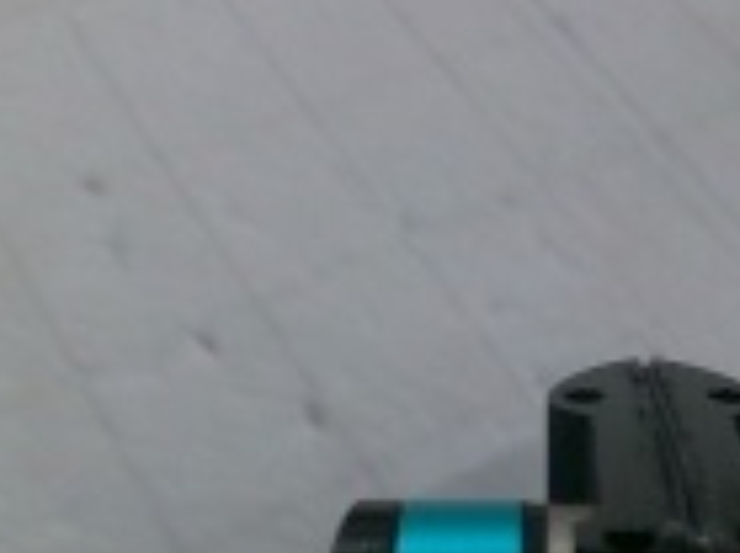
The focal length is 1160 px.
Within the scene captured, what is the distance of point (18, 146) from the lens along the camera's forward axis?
0.143 meters

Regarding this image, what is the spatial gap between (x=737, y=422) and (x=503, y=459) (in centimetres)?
3.8

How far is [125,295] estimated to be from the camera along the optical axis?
0.429 ft

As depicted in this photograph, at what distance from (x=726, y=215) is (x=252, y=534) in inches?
2.84

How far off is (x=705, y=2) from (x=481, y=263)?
0.063 m

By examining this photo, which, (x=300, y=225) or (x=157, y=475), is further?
(x=300, y=225)

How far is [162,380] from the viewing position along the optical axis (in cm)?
12.4

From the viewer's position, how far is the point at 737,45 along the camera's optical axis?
0.165 meters

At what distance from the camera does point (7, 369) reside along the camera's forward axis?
0.124 meters

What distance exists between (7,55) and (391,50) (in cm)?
4.7

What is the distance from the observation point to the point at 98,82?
0.151m

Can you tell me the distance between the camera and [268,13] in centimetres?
16.1

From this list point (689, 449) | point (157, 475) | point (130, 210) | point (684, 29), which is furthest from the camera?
point (684, 29)

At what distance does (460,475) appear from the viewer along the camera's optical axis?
0.119 m

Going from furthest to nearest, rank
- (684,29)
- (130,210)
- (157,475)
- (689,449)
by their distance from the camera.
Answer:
(684,29), (130,210), (157,475), (689,449)

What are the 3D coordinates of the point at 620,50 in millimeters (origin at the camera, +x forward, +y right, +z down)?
(162, 35, -31)

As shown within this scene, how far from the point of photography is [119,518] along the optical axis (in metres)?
0.114

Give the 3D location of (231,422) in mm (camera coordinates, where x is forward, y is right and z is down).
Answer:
(121, -14, 15)

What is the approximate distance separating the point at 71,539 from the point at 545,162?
0.240ft

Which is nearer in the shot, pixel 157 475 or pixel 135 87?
pixel 157 475

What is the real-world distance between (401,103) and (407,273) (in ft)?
0.091

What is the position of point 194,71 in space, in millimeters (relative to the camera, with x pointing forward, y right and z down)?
(153, -21, -25)
